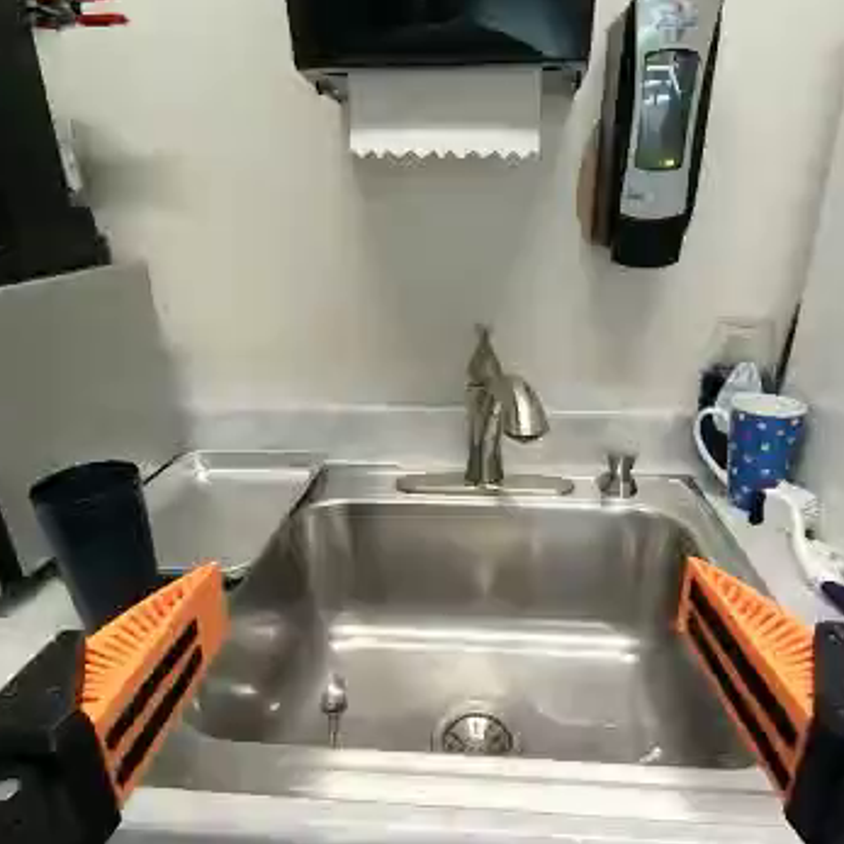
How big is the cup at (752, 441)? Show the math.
True size ≈ 14.7 cm
Opposite edges: (710, 471), (806, 404)
Size in the image = √((806 − 710)² + (471 − 404)²) = 117 px
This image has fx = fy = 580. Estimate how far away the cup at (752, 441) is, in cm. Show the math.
Distance = focal length × true size ÷ size in the image = 580 × 14.7 ÷ 117 = 72.9 cm
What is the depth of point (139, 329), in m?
0.802
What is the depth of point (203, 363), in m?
0.935
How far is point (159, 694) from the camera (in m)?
0.144
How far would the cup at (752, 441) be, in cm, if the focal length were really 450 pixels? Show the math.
Distance = focal length × true size ÷ size in the image = 450 × 14.7 ÷ 117 = 56.5 cm
